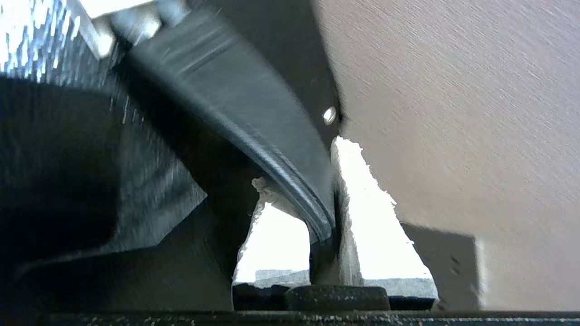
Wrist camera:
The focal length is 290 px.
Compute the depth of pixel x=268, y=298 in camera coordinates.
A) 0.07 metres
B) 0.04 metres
A
